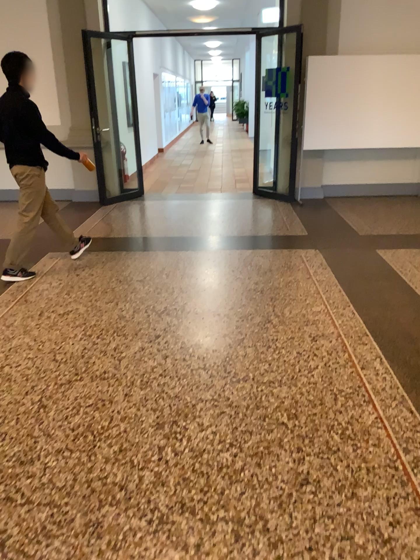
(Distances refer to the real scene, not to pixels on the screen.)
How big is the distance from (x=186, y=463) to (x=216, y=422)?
301 mm

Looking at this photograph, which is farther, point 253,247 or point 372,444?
point 253,247

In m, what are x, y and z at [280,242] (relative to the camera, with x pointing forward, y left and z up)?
(4.79, -0.73, 0.32)

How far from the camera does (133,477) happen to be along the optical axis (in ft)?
6.26

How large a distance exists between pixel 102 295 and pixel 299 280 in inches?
63.2

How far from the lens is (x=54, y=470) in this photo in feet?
6.41

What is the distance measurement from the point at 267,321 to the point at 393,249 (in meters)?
1.98

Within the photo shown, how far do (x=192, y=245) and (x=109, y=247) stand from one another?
85cm

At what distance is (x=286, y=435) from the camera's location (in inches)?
83.8

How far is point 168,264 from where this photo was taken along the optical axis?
428 cm

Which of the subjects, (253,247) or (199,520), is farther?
(253,247)

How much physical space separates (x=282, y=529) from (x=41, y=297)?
8.65 ft

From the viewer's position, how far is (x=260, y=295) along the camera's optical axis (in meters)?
3.61

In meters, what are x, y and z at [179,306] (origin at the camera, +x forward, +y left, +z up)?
(3.46, 0.22, -0.24)

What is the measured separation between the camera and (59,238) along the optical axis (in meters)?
4.47

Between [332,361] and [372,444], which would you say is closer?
[372,444]

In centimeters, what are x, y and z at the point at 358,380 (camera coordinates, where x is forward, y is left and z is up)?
(252, -81, -58)

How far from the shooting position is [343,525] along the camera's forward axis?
1680 mm

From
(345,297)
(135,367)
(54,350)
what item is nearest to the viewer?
(135,367)

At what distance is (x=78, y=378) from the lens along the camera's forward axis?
2.60 metres

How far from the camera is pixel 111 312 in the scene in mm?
3383

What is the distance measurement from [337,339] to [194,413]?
1126 mm

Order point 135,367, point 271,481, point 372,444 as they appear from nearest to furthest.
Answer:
point 271,481
point 372,444
point 135,367
